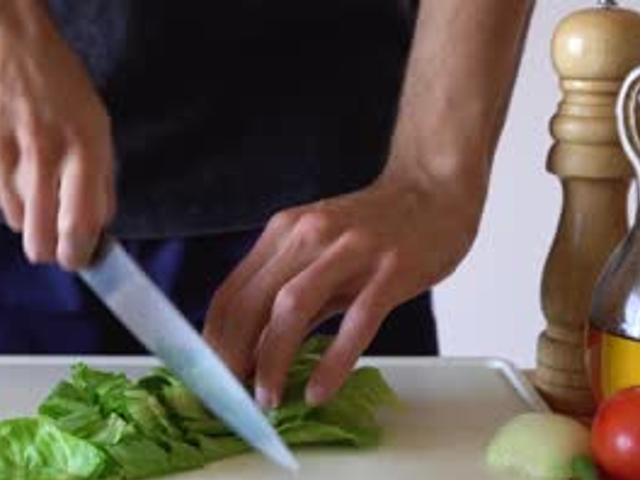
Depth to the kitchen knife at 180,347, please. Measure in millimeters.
1213
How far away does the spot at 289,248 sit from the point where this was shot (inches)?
49.6
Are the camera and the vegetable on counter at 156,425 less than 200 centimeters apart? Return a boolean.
True
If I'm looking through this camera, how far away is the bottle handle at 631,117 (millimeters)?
1274
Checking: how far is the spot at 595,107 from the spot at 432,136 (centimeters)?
10.0
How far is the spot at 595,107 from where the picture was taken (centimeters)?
132.9
